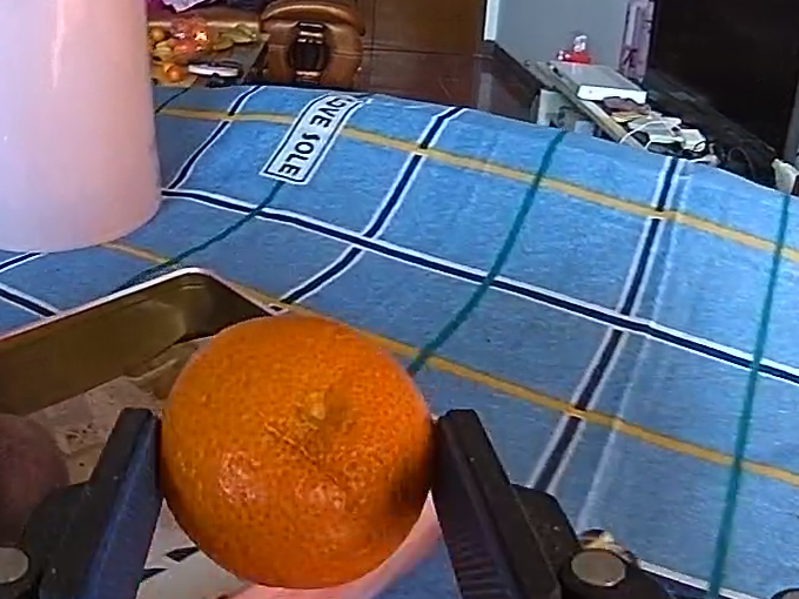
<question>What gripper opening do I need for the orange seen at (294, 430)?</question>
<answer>4.2 cm.</answer>
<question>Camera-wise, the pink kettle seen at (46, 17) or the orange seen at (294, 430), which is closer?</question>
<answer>The orange.</answer>
